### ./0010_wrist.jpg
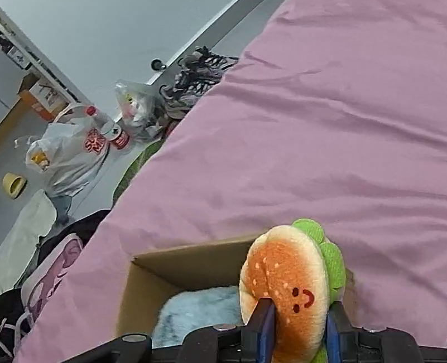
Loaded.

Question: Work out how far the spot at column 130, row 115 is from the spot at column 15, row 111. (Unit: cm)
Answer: 134.5 cm

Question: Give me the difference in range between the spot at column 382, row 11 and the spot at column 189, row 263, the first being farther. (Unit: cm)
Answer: 14.9 cm

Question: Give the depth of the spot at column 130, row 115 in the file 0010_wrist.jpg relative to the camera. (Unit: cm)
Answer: 136.0 cm

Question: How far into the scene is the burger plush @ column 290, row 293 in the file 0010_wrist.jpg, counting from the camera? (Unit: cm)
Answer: 13.0 cm

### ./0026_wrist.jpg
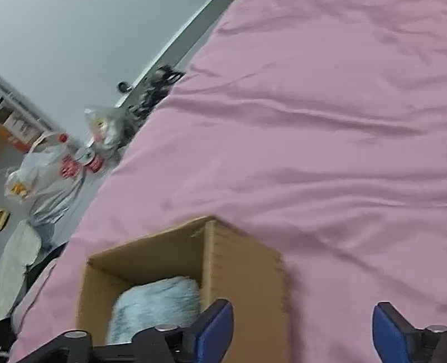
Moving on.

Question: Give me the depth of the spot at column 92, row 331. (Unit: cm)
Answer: 32.6 cm

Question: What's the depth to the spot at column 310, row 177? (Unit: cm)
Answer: 36.3 cm

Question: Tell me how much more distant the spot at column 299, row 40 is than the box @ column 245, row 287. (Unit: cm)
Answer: 21.6 cm

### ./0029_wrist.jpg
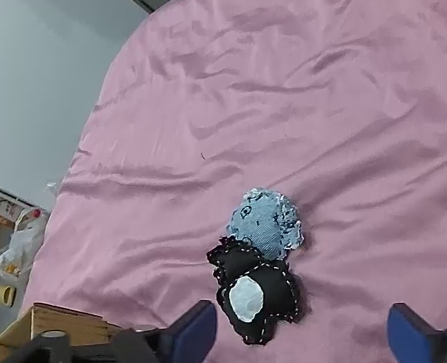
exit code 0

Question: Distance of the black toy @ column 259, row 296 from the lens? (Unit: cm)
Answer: 24.5 cm

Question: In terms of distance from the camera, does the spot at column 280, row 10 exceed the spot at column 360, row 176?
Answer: yep

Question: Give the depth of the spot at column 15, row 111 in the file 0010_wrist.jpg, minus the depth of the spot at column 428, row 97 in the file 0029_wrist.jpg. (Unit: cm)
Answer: 203.2 cm

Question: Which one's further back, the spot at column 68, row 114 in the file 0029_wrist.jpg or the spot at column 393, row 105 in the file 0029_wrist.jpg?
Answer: the spot at column 68, row 114 in the file 0029_wrist.jpg

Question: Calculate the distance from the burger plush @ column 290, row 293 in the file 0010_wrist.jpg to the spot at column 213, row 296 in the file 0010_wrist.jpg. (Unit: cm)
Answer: 17.0 cm

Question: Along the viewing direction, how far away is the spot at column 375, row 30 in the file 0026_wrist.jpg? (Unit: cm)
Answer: 41.5 cm

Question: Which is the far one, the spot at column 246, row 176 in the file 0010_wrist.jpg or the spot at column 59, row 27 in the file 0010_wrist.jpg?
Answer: the spot at column 59, row 27 in the file 0010_wrist.jpg

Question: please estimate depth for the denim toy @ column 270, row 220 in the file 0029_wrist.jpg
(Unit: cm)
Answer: 27.8 cm

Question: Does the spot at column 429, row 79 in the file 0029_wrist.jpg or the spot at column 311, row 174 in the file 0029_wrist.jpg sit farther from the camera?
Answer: the spot at column 311, row 174 in the file 0029_wrist.jpg

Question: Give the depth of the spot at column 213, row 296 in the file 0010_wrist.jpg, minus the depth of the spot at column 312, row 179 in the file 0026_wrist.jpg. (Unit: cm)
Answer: -6.8 cm

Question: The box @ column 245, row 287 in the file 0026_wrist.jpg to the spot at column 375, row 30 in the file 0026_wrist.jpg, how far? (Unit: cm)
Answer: 31.8 cm

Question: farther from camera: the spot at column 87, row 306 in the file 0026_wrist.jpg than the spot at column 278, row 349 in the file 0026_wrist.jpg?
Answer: yep

